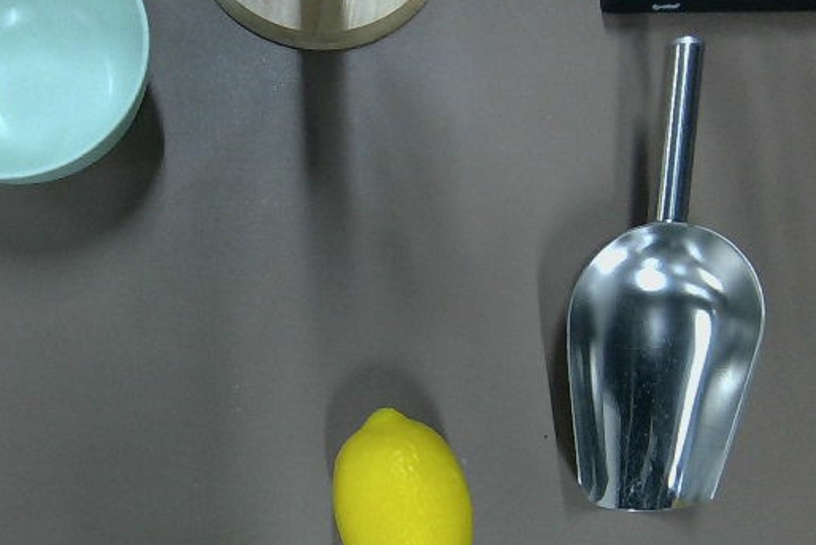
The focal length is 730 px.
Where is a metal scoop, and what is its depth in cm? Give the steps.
Pixel: (665, 307)
Endpoints: (594, 258), (762, 300)
Apparent size = √((762 − 594)² + (300 − 258)²) = 173 px
True size ≈ 8.5 cm
Depth = focal length × true size / apparent size = 730 × 8.5 / 173 = 35.9 cm
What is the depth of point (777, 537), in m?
0.384
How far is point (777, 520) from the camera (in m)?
0.386
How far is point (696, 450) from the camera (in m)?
0.366
